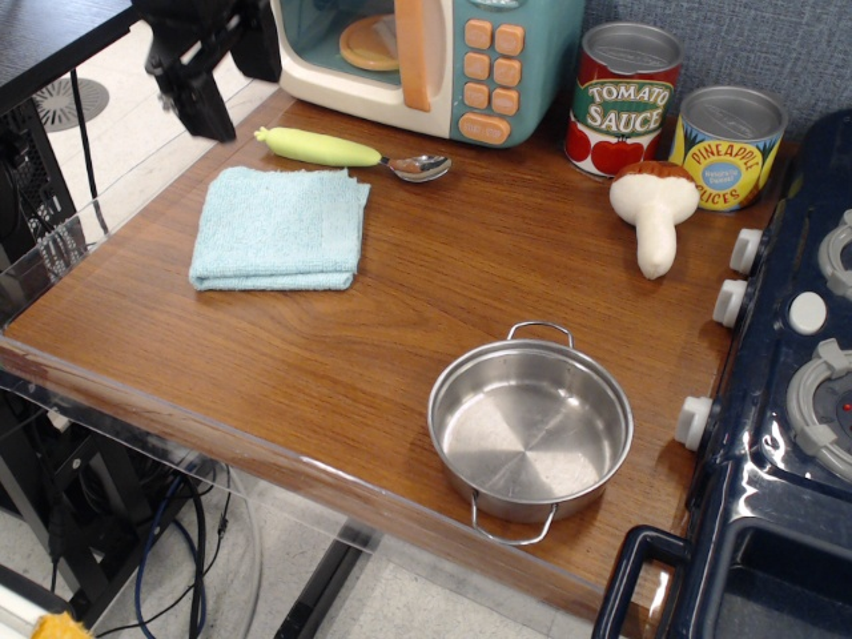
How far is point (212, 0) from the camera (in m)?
0.420
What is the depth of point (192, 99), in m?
0.432
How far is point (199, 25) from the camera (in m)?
0.424
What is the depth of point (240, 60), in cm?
49.3
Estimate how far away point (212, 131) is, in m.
0.452
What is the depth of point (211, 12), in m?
0.421
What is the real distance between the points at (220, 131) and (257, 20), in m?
0.068
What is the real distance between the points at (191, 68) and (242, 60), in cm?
6.3
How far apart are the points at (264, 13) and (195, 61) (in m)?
0.054
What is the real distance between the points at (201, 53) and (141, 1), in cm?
3.8
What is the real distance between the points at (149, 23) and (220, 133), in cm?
6.6
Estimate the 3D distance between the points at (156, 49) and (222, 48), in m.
0.044
